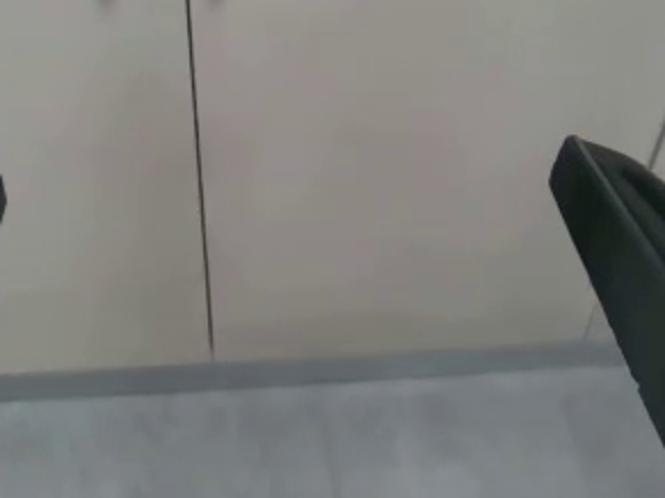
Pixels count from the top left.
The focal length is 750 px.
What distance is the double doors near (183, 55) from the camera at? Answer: Close to 21.3 in.
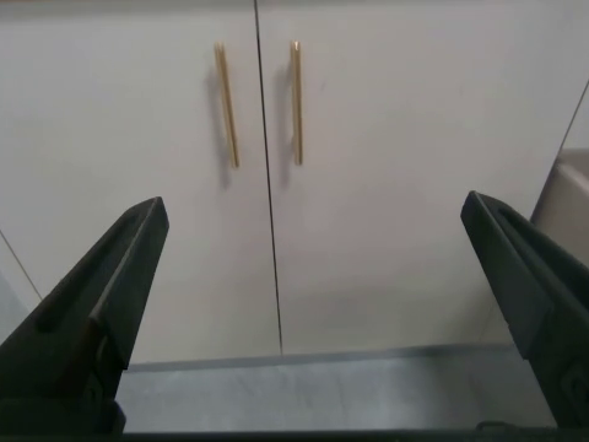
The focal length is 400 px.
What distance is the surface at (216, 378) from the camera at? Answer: Close to 32.8 in.
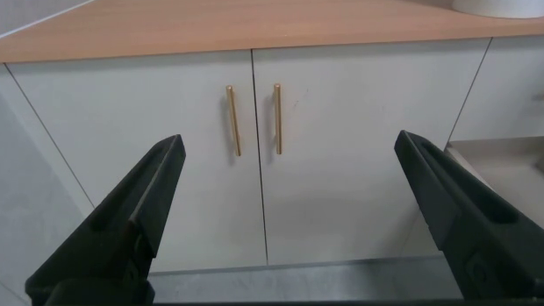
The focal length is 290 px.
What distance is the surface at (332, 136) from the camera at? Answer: Close to 22.5 in.
